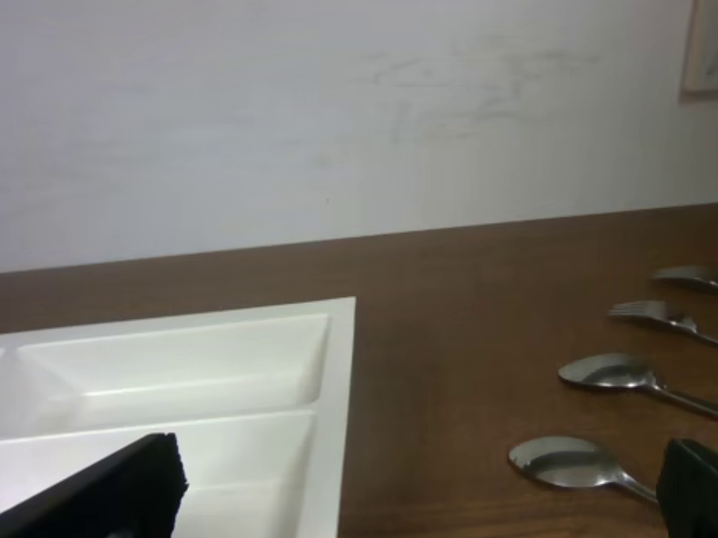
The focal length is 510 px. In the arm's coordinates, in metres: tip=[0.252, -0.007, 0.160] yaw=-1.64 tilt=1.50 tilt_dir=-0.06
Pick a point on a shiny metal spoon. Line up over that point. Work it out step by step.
Shiny metal spoon: at (566, 462)
Going straight down, the gripper lands: below the image
Offset right in the image: about 0.076 m
Offset up in the image: about 0.150 m
Image right, in the arm's axes = (cos(yaw), sin(yaw)) = (cos(-1.64), sin(-1.64)) = (-0.069, -0.998)
Image up, in the arm's axes = (-sin(yaw), cos(yaw)) = (0.998, -0.069)
Move = offset right * image right + offset up * image up = 0.076 * (-0.069, -0.998) + 0.150 * (0.998, -0.069) = (0.144, -0.086) m
Target = tip + move = (0.252, -0.007) + (0.144, -0.086) = (0.396, -0.093) m
Length of the move = sqrt(0.144^2 + (-0.086)^2) = 0.168 m
Lined up before the move (within 0.02 m)? 0.168 >= 0.02, so no
